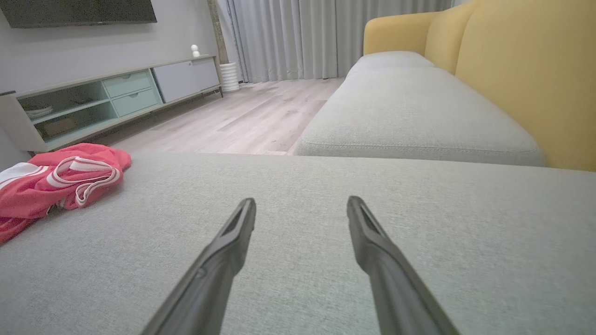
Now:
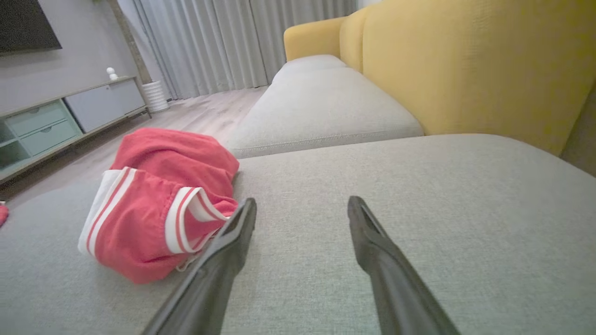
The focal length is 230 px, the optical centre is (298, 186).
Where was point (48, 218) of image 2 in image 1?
[128, 185]
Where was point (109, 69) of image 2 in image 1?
[193, 46]
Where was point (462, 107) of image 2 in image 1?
out of view
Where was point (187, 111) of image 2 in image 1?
[256, 95]
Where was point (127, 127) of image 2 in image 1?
[200, 103]
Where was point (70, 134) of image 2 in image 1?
[152, 102]
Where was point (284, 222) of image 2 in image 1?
hidden
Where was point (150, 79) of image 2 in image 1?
[227, 60]
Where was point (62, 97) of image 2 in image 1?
[151, 68]
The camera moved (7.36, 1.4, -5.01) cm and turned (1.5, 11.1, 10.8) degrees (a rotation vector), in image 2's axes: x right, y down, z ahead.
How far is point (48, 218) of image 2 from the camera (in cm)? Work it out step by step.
Same point in image 1: (128, 185)
Lens distortion: too large to triangulate
Estimated depth ≈ 36.7 cm
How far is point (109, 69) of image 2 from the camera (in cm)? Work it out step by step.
Same point in image 1: (193, 46)
Lens distortion: too large to triangulate
Estimated depth ≈ 244.9 cm
